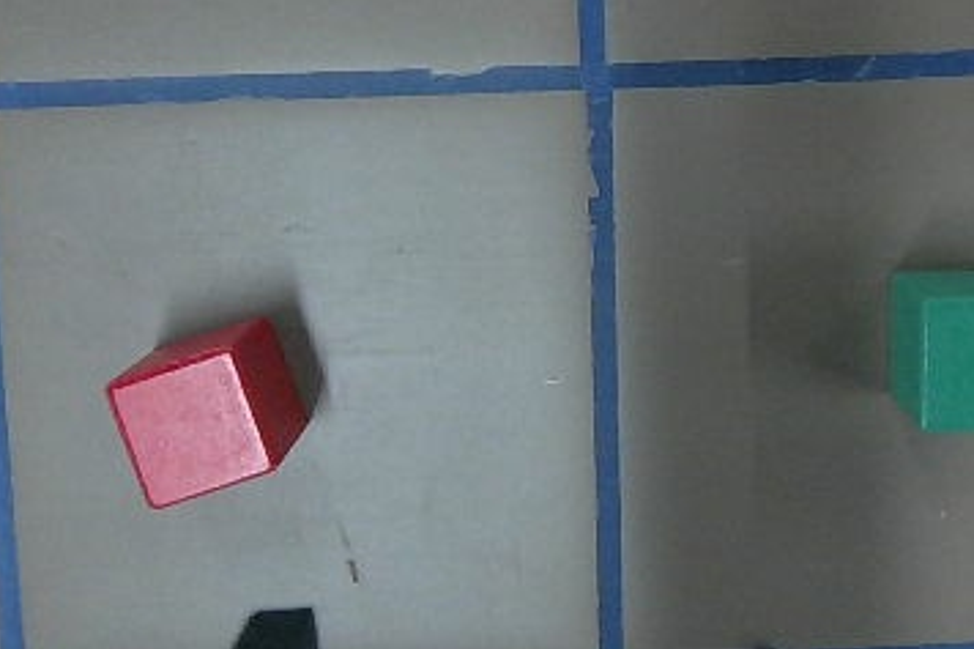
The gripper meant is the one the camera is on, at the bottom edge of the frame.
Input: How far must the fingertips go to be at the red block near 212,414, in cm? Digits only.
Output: 32.0
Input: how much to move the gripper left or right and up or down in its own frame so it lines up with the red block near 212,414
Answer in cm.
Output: left 15.0, down 5.8
